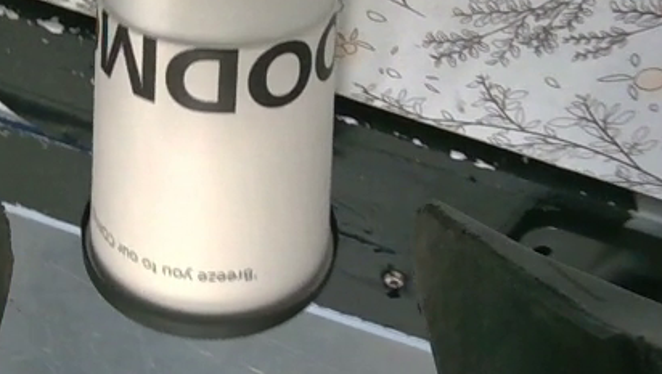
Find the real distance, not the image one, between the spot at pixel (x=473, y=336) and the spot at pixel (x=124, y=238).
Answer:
Around 117 millimeters.
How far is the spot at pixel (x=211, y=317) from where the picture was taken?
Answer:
Around 212 millimeters.
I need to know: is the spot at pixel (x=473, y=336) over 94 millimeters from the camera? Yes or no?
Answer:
Yes.
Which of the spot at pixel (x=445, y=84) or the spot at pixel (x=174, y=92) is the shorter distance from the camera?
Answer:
The spot at pixel (x=174, y=92).
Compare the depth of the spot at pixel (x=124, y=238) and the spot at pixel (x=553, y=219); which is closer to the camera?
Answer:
The spot at pixel (x=124, y=238).
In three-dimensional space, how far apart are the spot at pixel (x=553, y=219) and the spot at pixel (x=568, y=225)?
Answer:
Around 5 millimeters.
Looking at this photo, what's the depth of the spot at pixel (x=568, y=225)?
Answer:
Around 277 millimeters.
